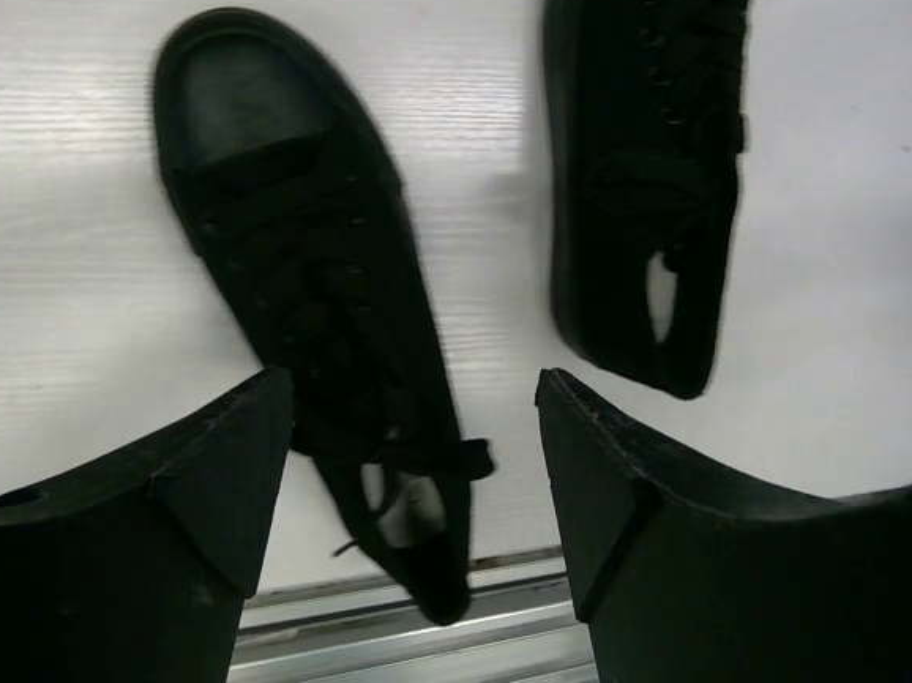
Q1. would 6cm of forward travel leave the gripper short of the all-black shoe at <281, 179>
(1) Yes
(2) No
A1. 1

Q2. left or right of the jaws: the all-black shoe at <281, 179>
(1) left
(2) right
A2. 1

